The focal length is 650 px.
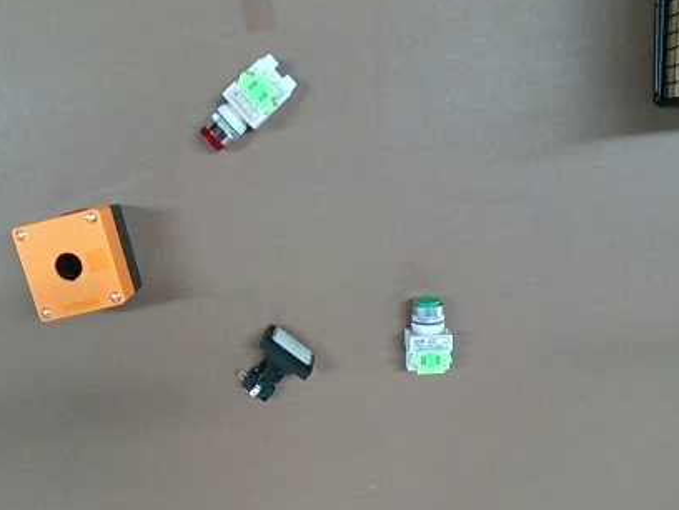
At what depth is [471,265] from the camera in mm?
580

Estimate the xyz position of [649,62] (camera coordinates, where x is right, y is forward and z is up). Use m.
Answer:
(0.255, 0.564, 0.157)

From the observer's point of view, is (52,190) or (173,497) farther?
(173,497)

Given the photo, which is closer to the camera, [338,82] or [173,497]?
[338,82]

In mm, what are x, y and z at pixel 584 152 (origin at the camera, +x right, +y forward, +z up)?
(207, 572, 86)

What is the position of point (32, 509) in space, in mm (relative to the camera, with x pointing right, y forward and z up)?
(-298, 585, -246)

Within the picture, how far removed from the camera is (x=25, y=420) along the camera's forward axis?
57.2 centimetres

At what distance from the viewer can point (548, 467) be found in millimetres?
615

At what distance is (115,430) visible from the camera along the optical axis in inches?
22.83

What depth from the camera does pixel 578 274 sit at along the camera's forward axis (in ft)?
1.928

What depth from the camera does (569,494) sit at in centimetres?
62.1

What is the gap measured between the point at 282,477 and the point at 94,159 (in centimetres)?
33.6

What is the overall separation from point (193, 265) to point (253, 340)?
86 millimetres

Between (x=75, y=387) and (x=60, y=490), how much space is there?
0.108 metres

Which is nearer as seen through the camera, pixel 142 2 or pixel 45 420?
pixel 142 2

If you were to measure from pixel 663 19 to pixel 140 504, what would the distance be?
626 mm

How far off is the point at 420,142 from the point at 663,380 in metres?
0.317

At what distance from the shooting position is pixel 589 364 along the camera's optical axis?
1.973ft

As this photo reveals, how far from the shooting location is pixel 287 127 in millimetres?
550

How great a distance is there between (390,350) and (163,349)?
0.205 m

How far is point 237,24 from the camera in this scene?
21.08 inches
